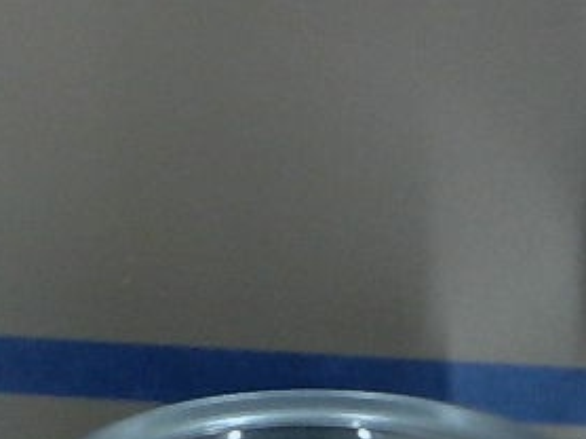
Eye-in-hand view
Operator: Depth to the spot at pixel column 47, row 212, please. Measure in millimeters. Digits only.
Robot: 167
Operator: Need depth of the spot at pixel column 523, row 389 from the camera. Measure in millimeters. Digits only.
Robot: 174
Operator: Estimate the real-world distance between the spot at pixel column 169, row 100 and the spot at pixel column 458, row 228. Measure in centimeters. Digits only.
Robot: 5.4
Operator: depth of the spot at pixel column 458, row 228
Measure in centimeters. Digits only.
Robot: 17.1
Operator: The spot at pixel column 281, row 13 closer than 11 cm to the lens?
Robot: No.
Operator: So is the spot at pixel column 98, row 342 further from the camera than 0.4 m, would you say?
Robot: No.
